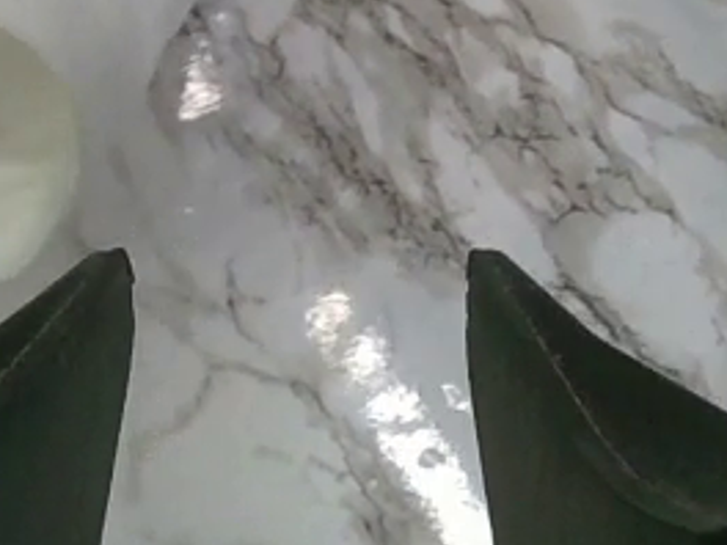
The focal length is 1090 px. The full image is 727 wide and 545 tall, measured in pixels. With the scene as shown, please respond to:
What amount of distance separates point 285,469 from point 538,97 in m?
0.17

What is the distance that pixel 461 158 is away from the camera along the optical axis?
41.1 centimetres

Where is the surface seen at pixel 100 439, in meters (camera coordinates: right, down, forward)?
(-0.031, 0.019, 0.130)

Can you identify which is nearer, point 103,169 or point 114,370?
point 114,370

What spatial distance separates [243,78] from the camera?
395mm

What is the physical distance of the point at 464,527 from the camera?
41.2cm

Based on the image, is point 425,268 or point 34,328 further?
point 425,268

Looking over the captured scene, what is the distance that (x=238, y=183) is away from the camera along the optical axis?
39.5 cm

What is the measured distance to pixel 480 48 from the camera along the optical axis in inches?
16.21

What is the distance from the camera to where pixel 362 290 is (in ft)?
1.32

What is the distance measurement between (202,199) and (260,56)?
57mm

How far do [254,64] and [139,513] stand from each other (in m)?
0.17

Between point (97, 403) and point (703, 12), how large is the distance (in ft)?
1.20

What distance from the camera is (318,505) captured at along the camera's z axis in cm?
40.2

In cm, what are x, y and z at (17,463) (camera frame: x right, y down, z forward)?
(-3.0, 1.6, 9.5)

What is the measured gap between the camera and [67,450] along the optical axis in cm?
11.1

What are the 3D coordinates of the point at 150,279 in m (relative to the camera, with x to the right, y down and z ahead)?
(-0.077, 0.002, 0.389)

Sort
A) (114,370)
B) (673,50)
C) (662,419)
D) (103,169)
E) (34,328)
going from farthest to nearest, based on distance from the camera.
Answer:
(673,50) → (103,169) → (114,370) → (34,328) → (662,419)

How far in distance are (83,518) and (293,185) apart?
285 millimetres

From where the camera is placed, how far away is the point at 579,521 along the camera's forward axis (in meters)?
0.08

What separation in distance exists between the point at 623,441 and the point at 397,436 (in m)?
0.33

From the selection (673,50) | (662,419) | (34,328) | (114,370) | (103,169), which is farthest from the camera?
(673,50)
